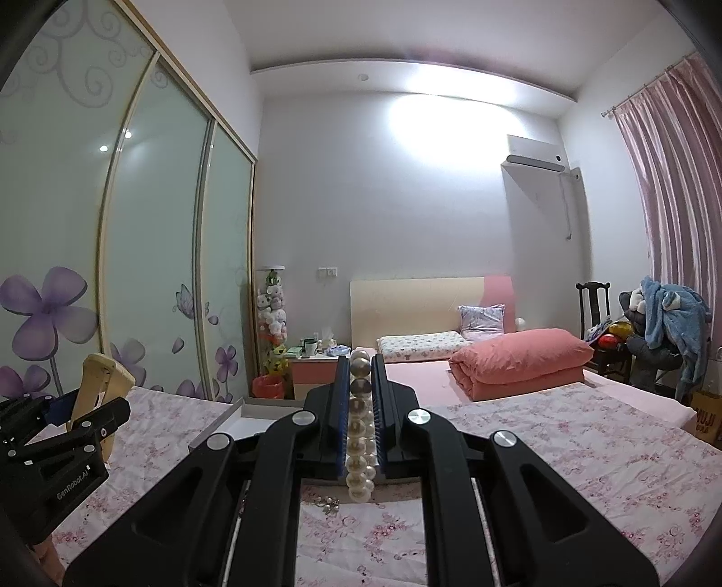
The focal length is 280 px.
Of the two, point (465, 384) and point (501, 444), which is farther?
point (465, 384)

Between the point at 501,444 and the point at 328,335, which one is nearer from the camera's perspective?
the point at 501,444

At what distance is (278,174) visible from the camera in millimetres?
2452

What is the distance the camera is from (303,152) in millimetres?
2454

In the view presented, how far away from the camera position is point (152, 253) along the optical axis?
44.08 inches

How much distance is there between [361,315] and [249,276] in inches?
41.86

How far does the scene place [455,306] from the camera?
2.334 meters

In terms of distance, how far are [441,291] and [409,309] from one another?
0.324 m

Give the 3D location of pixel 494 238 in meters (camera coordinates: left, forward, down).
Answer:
(-1.289, 2.430, -0.533)

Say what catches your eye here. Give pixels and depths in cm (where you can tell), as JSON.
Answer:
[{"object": "salmon quilt", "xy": [519, 361], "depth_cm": 112.4}, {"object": "watch", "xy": [102, 384]}, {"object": "nightstand", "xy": [312, 361], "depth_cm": 207.1}, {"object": "white pearl bracelet", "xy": [360, 434]}]

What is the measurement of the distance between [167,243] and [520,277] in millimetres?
2887

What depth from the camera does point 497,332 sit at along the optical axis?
216.6 centimetres

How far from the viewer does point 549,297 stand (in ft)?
7.916

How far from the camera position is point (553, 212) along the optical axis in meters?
2.435

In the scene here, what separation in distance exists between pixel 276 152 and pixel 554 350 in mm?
2814

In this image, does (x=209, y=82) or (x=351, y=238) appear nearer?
(x=209, y=82)

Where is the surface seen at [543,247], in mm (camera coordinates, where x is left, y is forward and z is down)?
(-1904, 2428, -478)

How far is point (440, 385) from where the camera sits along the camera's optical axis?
56.08 inches
